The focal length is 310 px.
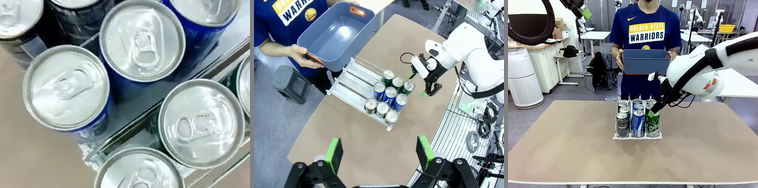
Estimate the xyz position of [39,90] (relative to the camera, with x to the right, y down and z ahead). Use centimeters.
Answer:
(-5.2, -0.2, 18.5)

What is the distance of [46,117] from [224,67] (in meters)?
0.209

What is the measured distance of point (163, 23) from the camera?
0.198 metres

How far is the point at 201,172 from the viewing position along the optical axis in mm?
300

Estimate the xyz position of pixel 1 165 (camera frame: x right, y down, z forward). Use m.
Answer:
(-0.144, 0.083, 0.338)

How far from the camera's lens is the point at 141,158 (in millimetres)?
178

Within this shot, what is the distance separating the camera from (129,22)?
0.198m

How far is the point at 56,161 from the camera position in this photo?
330 millimetres

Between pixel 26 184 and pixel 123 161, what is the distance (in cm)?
19.7

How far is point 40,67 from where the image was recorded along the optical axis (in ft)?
0.614

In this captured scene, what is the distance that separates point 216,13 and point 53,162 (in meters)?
0.230

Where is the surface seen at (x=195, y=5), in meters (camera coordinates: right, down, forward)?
(0.051, -0.062, 0.210)

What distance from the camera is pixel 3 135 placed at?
34.5 centimetres

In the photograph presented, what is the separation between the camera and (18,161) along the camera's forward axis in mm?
336

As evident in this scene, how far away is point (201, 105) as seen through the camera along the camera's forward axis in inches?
7.32
